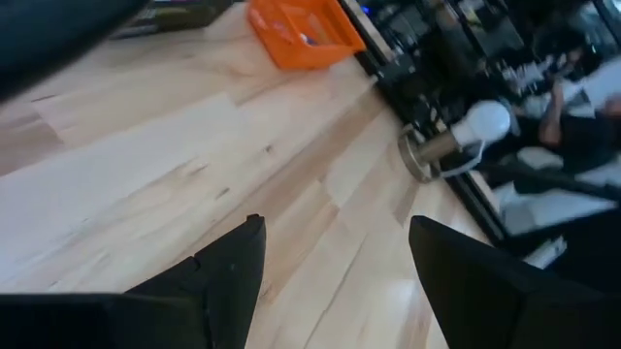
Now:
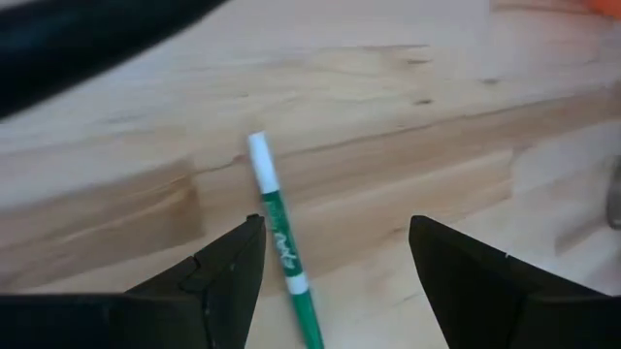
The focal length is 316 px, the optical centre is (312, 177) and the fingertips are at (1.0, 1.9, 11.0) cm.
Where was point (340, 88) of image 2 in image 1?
[147, 223]
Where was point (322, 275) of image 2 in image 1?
out of view
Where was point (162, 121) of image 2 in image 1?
out of view
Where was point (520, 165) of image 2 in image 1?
[330, 187]
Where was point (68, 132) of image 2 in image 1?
out of view
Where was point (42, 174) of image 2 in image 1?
out of view
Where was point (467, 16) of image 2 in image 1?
[219, 121]
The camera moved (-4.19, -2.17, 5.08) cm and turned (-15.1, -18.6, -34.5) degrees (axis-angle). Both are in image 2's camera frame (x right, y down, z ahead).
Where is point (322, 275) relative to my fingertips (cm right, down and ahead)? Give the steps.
In image 1: out of view, so can't triangulate
Estimated depth ~ 19.0 cm
Right of the camera = (x - centre x) * depth / focal length = (322 - 312) * 19.0 / 316 = 0.6 cm
Down from the camera = (y - centre y) * depth / focal length = (275 - 177) * 19.0 / 316 = 5.9 cm
From the fingertips = (right, down, depth) - fingertips = (0.6, 5.9, 19.0) - (1.0, 1.9, 11.0) = (-0.4, 4.0, 8.0) cm
Would the fingertips close on that exact spot? no
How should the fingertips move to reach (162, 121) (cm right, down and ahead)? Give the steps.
In image 1: out of view, so can't triangulate
Estimated depth ~ 13.9 cm
Right of the camera = (x - centre x) * depth / focal length = (162 - 312) * 13.9 / 316 = -6.6 cm
Down from the camera = (y - centre y) * depth / focal length = (121 - 177) * 13.9 / 316 = -2.5 cm
From the fingertips = (right, down, depth) - fingertips = (-6.6, -2.5, 13.9) - (1.0, 1.9, 11.0) = (-7.6, -4.4, 2.9) cm
Would the fingertips close on that exact spot? no
